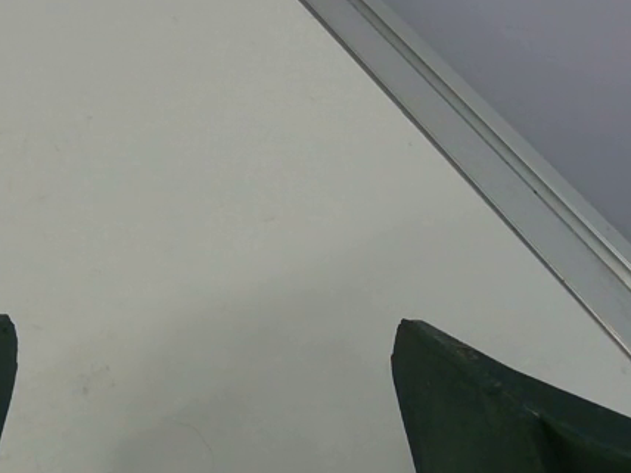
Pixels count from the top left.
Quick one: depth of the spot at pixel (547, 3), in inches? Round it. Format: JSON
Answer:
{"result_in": 13}
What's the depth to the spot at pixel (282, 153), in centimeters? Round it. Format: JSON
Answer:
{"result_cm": 30}
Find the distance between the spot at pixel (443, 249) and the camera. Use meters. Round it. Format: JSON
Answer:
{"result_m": 0.28}
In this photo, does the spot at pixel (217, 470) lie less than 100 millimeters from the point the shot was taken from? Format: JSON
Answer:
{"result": false}
